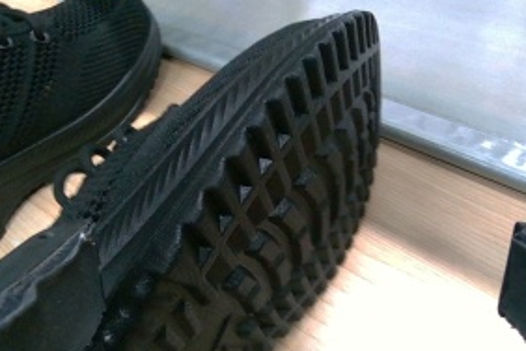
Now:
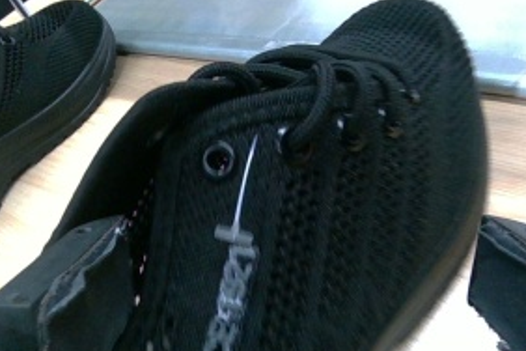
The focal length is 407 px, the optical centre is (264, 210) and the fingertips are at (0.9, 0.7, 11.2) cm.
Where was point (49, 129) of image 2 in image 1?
[75, 146]
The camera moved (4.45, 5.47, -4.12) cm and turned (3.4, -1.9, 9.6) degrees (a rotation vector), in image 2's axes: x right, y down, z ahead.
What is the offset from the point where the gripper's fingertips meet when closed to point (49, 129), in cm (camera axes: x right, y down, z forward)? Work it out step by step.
In image 1: (75, 146)
Lens distortion: small
Without the rotation = (75, 146) rotated by (-3.4, 1.9, -9.6) degrees = (86, 202)
Parallax in y = 202 - 129 = 73 px
Pixels from centre = 202 - 210 = -8 px
Depth = (focal length * move down - pixels from centre * move ahead) / parallax = (407 * 5.47 - (-8) * (-4.12)) / 73 = (2226.29 - 32.96) / 73 = 2193.33 / 73 = 30.0 cm
Right of the camera = (x - centre x) * depth / focal length = (49 - 264) * 30.0 / 407 = -15.8 cm
Down from the camera = (y - centre y) * depth / focal length = (129 - 210) * 30.0 / 407 = -6.0 cm
Offset = (right, down, depth) - fingertips = (-15.8, -6.0, 30.0) - (0.9, 0.7, 11.2) = (-16.7, -6.7, 18.8) cm
Between the fingers? no
